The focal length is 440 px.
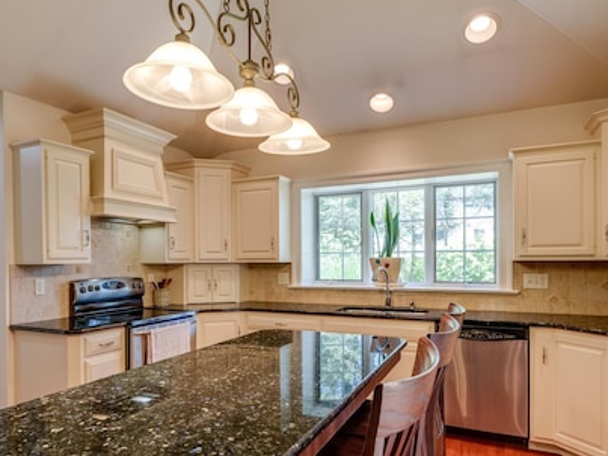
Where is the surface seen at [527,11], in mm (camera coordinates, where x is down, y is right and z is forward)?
(-1307, 1344, 2909)

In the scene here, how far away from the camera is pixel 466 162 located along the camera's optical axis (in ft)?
12.3

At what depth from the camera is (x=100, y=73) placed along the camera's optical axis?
305 centimetres

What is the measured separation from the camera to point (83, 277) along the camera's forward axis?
3304 mm

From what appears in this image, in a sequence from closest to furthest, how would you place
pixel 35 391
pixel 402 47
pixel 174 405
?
pixel 174 405 → pixel 35 391 → pixel 402 47

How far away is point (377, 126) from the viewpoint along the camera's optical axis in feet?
13.1

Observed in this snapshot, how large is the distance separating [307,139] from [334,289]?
7.33 ft

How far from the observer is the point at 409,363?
3.34m

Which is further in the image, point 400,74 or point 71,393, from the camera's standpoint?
point 400,74

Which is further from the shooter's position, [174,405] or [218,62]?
[218,62]

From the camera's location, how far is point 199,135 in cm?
431

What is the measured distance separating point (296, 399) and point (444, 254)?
304 cm

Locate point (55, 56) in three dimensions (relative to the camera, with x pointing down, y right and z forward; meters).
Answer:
(-1.10, -1.62, 2.78)

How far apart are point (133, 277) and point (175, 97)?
8.49 ft

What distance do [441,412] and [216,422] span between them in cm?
121

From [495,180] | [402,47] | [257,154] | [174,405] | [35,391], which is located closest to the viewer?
[174,405]

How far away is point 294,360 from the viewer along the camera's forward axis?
1.68 metres

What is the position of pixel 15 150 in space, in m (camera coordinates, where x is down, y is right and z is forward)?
(-0.52, -1.96, 2.85)

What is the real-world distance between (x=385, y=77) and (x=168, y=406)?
3018 mm

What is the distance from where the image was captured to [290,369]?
1540 millimetres

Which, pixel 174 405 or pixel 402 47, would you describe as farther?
pixel 402 47

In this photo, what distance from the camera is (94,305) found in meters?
3.28

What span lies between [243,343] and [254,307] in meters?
1.97
